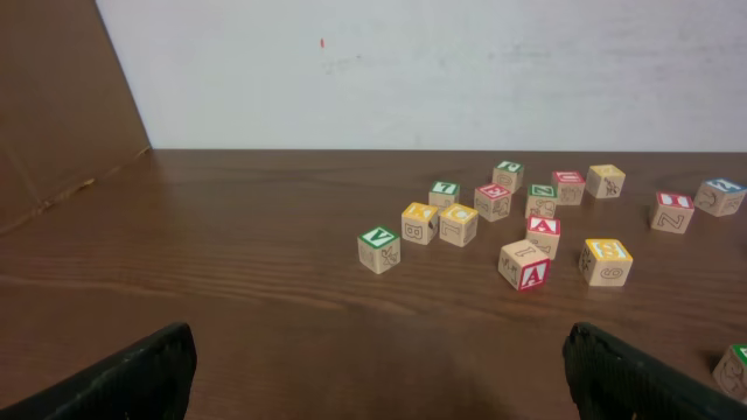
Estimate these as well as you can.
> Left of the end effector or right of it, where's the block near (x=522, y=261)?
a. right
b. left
a. right
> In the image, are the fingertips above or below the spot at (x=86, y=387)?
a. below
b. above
b. above
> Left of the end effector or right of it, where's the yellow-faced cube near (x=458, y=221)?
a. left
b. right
b. right
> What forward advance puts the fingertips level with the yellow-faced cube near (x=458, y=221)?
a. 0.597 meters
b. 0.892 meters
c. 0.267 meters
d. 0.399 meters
c. 0.267 meters
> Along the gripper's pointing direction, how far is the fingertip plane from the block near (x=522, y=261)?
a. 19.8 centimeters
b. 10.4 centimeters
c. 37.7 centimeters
a. 19.8 centimeters
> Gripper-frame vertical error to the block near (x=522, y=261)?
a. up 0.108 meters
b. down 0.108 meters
b. down 0.108 meters
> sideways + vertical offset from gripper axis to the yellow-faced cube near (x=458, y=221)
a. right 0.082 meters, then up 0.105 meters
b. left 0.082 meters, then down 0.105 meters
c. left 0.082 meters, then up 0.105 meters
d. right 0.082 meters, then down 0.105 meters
d. right 0.082 meters, then down 0.105 meters
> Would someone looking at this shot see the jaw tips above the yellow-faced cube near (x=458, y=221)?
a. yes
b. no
b. no
